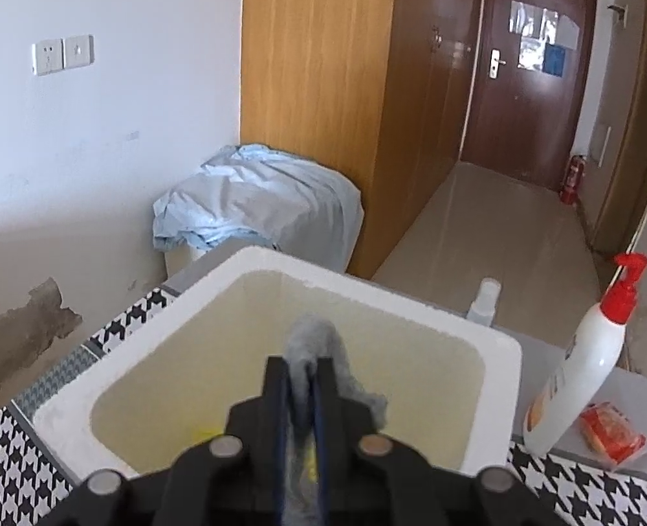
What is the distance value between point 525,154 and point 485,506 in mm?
3817

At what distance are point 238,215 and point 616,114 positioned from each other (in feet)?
9.10

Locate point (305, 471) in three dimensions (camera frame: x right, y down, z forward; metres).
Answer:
(-0.005, 0.063, 0.109)

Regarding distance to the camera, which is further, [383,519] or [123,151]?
[123,151]

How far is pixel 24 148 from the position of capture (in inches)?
29.78

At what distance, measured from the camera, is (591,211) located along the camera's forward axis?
2476mm

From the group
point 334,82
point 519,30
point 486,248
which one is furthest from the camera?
point 519,30

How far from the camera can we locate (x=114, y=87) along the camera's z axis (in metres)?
0.94

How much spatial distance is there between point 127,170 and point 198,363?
1103 millimetres

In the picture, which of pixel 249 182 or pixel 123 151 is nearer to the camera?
pixel 123 151

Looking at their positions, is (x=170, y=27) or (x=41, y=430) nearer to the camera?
(x=41, y=430)

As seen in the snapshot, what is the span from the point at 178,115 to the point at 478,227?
76.11 inches

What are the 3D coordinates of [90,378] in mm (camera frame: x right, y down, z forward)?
(-102, 51, 149)

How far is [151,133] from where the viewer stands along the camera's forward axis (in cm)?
113.4

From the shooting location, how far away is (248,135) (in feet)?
5.06

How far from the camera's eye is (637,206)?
6.371 ft

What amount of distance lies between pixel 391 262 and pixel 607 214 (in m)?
1.63

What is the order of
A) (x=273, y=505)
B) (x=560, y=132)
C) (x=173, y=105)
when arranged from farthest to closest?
(x=560, y=132), (x=173, y=105), (x=273, y=505)

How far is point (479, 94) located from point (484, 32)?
0.60 m

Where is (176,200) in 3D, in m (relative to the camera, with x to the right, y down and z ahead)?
(-0.470, -0.203, 1.209)

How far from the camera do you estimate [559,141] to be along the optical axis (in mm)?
3019

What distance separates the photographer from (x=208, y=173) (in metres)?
1.38

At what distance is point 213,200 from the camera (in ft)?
4.00
